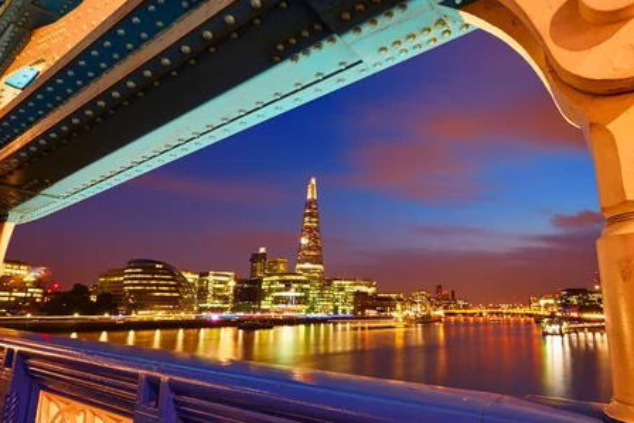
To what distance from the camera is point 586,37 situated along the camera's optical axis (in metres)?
1.20

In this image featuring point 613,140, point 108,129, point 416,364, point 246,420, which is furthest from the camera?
point 416,364

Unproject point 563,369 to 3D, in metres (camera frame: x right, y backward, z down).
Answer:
(23.61, -35.59, 15.15)

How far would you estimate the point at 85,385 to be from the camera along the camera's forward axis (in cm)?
220

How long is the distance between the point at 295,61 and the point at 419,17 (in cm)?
80

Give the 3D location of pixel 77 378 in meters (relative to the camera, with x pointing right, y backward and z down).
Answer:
(-1.28, -2.25, 0.91)

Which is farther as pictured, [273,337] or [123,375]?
[273,337]

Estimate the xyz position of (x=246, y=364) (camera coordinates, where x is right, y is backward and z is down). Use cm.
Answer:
(-28, -162, 62)

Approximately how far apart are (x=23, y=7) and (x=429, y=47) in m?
5.49

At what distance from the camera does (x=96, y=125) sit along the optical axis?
152 inches

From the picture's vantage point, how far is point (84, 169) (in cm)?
483

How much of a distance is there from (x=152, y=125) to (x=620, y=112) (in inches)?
135

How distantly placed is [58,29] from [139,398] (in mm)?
5287

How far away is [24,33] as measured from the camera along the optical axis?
6061 mm

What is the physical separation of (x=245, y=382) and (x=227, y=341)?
57334mm

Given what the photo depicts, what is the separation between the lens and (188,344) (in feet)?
159

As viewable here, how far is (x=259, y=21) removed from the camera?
240 centimetres

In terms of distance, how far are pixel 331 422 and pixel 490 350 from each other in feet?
189

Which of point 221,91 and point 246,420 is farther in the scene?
point 221,91

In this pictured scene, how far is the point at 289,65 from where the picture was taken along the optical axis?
2.61 m

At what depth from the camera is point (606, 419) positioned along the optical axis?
0.91 meters

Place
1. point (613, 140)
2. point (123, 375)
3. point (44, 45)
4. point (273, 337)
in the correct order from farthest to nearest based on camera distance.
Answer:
point (273, 337)
point (44, 45)
point (123, 375)
point (613, 140)
